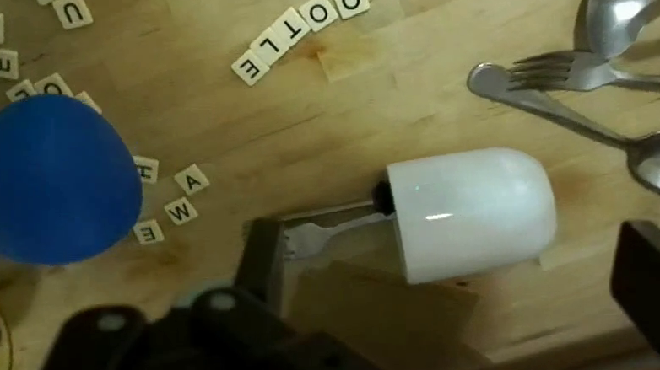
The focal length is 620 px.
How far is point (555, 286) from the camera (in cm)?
49.8
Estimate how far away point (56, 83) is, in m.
0.403
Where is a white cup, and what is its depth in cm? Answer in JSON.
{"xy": [477, 219], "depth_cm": 38.1}
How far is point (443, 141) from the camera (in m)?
0.433
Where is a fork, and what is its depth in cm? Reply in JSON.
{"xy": [578, 72], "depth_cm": 40.3}
